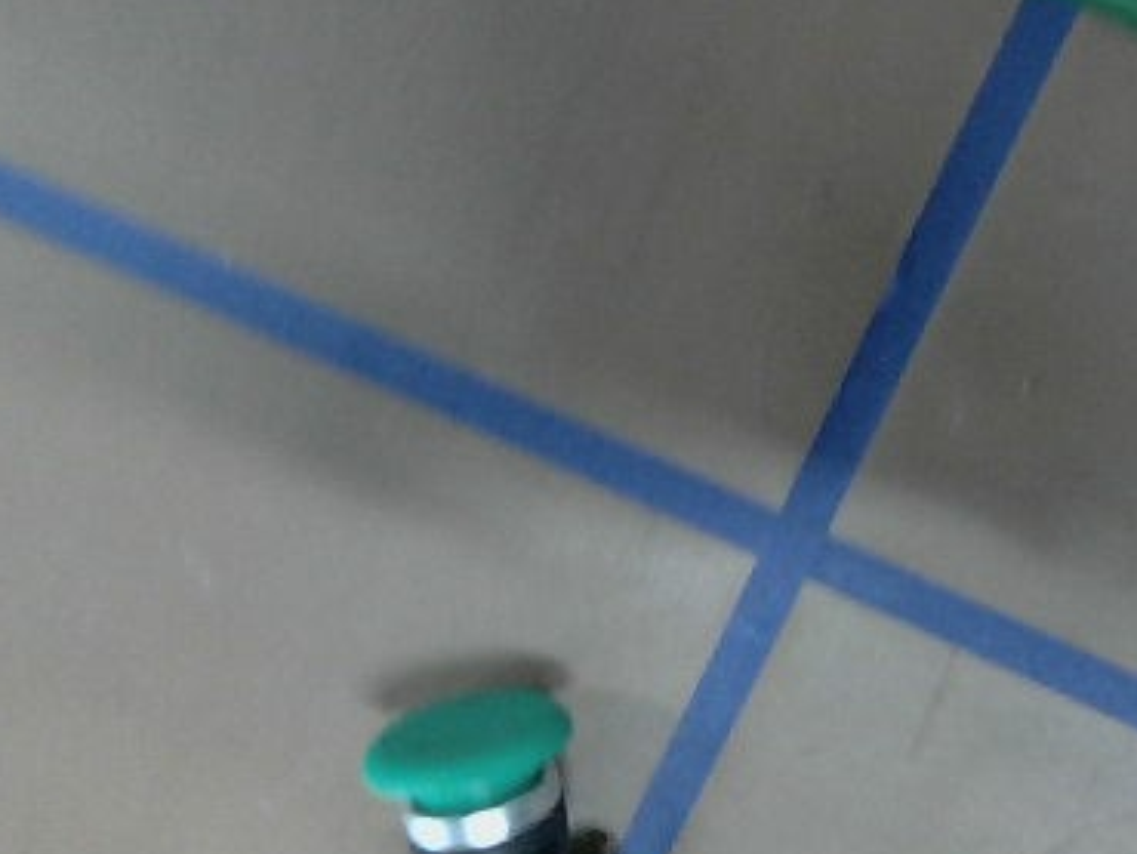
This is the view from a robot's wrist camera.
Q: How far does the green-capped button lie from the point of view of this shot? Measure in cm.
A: 27.2cm.
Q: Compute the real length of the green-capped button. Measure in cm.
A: My estimate is 4.0cm.
